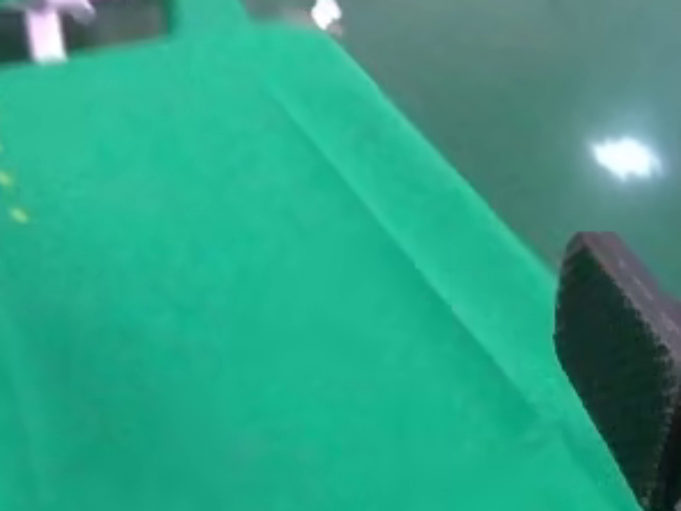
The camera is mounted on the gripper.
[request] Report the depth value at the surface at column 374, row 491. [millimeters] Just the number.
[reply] 648
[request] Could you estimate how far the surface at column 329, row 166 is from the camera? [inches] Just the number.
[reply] 36.0
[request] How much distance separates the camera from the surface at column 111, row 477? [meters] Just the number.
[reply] 0.651
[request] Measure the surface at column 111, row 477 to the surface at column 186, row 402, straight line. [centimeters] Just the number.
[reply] 8.0
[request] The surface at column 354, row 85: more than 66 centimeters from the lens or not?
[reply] Yes.
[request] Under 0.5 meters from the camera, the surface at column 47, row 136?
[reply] No.
